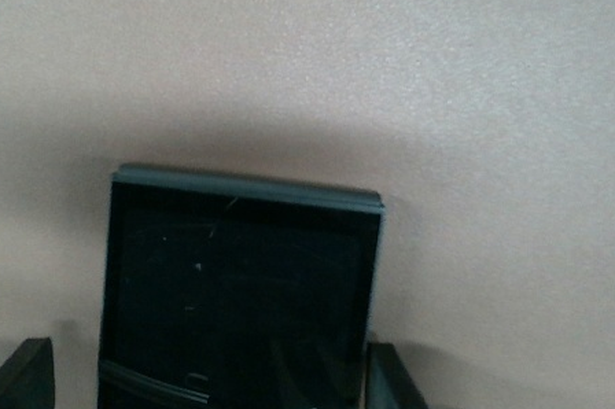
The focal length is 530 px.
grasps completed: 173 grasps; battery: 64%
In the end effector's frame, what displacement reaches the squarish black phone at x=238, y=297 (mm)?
right 8; up 27; back 23
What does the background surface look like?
It is a plain, pale pinkish-beige surface with a slight sheen.
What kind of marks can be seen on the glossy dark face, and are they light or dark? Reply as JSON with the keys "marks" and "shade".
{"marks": "scratches or scuffs", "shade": "light"}
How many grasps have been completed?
173 grasps
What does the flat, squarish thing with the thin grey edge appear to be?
a phone or similar small screen device
